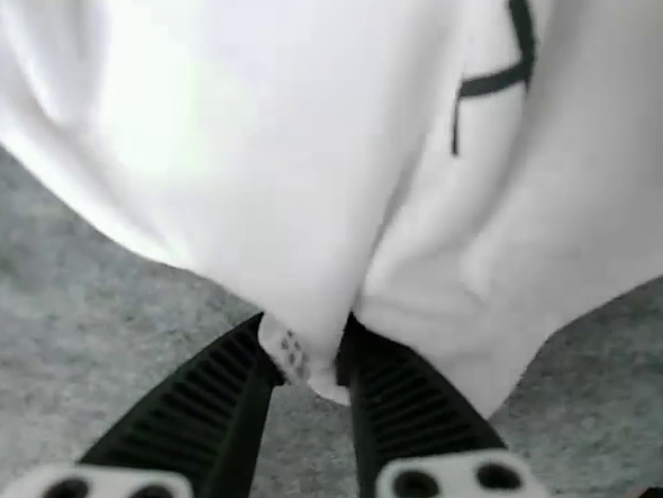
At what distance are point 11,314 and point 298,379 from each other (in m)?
0.070

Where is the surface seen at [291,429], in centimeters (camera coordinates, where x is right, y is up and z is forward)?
(-1.1, -4.8, 13.6)

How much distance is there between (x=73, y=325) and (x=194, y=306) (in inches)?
1.23

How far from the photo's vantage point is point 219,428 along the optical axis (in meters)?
0.089

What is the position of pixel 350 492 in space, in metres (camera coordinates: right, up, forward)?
(0.005, -0.072, 0.153)

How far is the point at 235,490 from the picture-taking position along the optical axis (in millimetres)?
89

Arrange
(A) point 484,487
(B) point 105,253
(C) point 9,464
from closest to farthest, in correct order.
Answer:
(A) point 484,487 → (B) point 105,253 → (C) point 9,464

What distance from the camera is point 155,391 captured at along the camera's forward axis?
9.5 centimetres

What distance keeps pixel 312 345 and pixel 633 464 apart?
3.74 inches

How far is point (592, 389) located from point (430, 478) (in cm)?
6.8

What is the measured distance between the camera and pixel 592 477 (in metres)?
0.144

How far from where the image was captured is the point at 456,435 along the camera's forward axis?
87mm

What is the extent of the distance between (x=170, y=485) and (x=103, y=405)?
7.4 centimetres

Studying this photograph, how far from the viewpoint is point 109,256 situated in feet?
0.357

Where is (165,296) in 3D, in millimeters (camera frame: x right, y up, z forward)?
(-37, -11, 114)

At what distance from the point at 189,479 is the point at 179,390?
0.82 inches

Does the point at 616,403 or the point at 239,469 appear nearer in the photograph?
the point at 239,469

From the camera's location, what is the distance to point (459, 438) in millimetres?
85

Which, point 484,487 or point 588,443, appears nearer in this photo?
point 484,487

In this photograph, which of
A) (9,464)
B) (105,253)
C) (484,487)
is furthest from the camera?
(9,464)

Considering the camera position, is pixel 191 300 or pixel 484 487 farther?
pixel 191 300

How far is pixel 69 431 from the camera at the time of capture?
146 millimetres

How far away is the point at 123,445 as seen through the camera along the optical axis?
8.3cm
